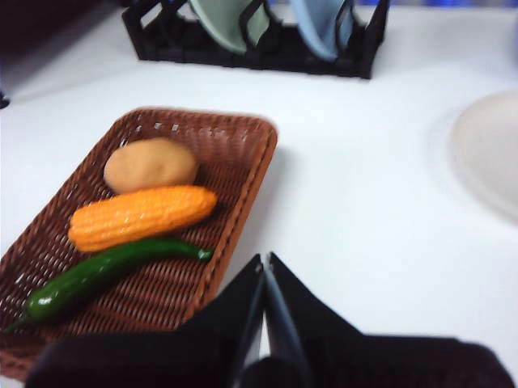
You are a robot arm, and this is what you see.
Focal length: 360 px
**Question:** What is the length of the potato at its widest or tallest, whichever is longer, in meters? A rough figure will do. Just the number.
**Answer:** 0.09

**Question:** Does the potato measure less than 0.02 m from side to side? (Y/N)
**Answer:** N

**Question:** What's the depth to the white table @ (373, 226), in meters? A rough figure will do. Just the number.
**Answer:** 0.37

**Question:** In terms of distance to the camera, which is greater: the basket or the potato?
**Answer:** basket

